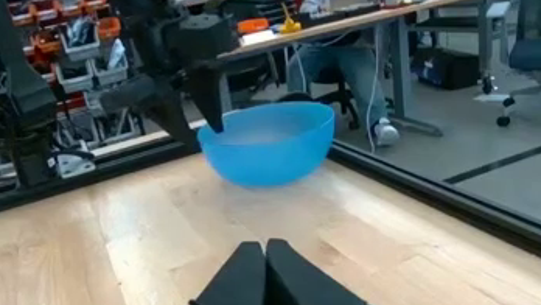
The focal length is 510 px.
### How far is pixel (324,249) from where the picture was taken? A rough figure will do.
Approximately 46 cm.

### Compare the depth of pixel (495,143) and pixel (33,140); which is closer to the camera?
Pixel (33,140).

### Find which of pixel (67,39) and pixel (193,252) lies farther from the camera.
Pixel (67,39).

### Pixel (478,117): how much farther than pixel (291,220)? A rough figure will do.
Approximately 272 cm.

